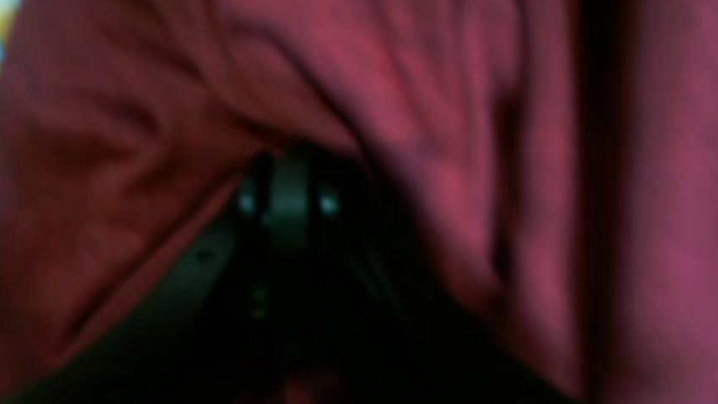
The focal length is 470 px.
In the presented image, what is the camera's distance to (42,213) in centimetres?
9.8

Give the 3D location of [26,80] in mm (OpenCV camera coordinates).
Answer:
(-73, -27, 95)

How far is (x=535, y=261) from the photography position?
131 mm

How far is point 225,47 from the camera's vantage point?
4.06 inches

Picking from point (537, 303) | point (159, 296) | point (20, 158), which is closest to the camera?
point (159, 296)

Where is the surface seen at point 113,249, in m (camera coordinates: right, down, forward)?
(-0.057, 0.011, 0.101)

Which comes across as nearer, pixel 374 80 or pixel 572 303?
pixel 374 80

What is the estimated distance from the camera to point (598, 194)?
0.13 meters

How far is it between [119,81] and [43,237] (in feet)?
0.13

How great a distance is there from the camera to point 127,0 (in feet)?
0.32

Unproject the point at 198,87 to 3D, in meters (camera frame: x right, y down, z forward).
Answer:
(-0.038, -0.027, 0.105)

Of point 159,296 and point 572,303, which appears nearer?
point 159,296

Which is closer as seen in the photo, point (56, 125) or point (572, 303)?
point (56, 125)

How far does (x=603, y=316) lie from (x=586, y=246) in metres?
0.02

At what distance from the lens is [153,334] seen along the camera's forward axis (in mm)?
61

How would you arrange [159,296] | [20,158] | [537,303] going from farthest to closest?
[537,303]
[20,158]
[159,296]

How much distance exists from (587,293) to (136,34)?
0.13 metres

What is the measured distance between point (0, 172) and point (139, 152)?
0.104 ft

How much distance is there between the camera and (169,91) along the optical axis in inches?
4.06

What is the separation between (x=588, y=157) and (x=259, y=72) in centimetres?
8.8

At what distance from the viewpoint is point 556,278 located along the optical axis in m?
0.13

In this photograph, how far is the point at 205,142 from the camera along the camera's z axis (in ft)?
0.35

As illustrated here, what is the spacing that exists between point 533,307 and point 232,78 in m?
0.10
